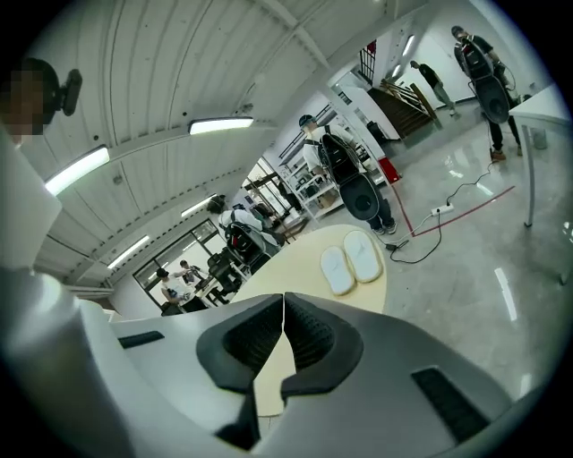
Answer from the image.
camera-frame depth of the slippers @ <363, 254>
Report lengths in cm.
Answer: 41
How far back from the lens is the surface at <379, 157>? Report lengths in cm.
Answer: 229
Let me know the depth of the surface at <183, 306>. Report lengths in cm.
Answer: 204
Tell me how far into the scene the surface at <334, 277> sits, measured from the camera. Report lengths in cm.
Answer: 43
